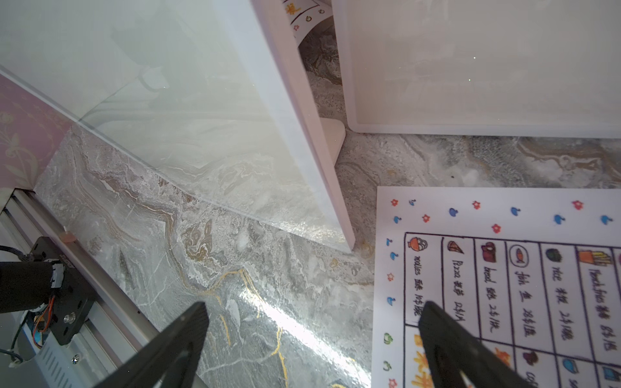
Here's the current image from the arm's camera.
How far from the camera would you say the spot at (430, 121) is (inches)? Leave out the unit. 8.0
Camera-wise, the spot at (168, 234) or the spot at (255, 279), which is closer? spot at (255, 279)
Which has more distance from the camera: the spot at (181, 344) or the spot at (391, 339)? spot at (391, 339)
